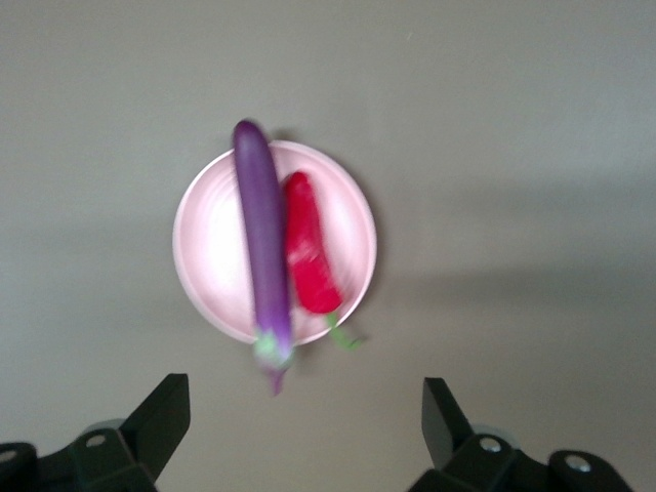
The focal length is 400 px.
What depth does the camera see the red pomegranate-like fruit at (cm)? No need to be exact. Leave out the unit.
not visible
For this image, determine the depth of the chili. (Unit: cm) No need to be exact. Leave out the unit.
35
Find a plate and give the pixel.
(210, 256)
